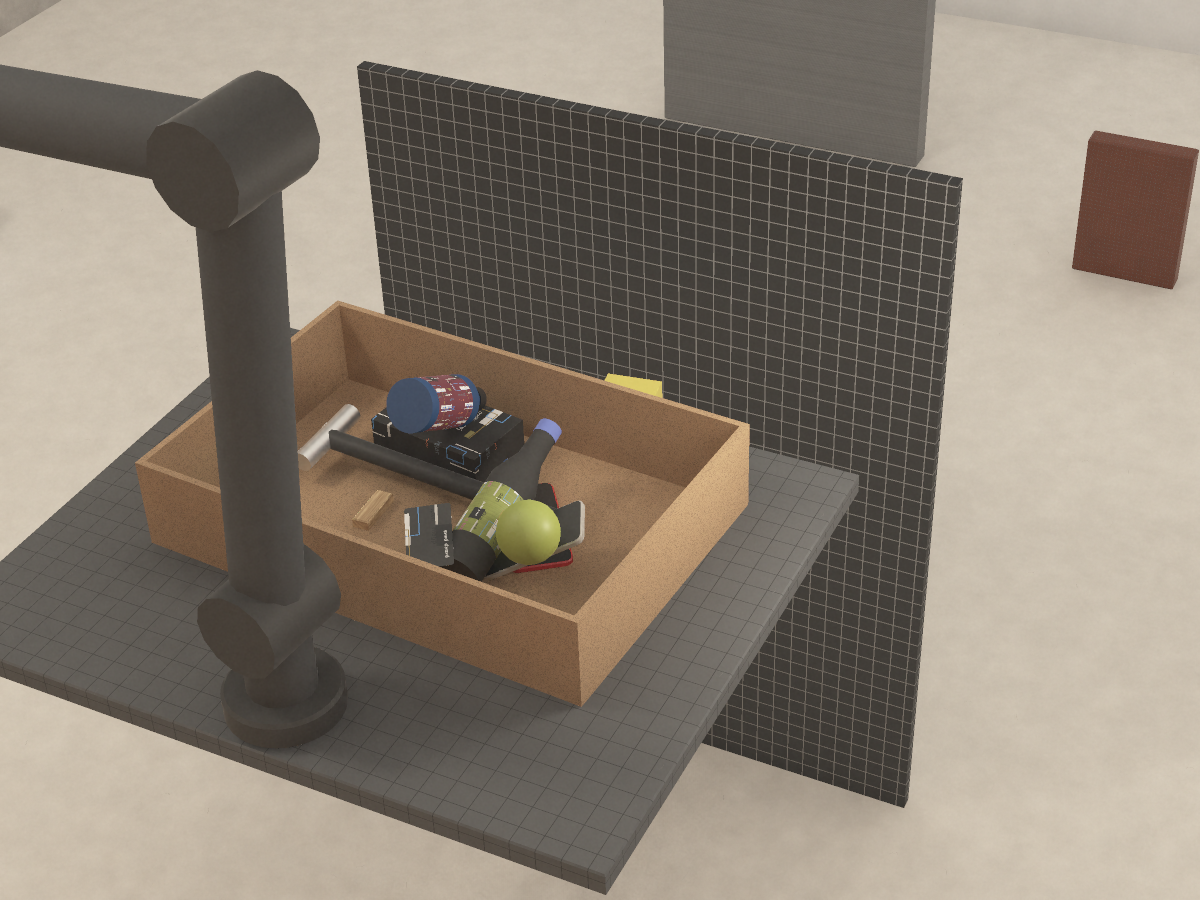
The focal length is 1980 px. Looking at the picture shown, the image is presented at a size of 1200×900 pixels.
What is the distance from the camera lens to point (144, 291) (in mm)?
4524

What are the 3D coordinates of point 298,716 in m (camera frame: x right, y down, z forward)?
(-0.317, 0.280, 2.081)

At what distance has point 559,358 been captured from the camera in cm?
297.1

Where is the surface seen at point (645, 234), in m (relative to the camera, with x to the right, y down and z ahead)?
(0.064, -0.302, 2.770)

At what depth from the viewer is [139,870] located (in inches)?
122.70

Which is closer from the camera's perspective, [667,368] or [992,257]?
[667,368]

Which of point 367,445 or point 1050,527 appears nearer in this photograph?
point 367,445

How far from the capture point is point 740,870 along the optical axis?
10.101 ft

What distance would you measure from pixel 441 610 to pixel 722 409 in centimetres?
83.4

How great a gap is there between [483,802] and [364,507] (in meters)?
0.502

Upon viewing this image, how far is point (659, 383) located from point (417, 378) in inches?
13.07

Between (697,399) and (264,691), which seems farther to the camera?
(697,399)

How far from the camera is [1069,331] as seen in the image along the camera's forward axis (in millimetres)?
4273

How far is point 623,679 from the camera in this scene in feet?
7.096

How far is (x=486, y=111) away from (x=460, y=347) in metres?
0.441

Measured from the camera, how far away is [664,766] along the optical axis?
80.90 inches

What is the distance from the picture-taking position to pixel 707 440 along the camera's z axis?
93.33 inches
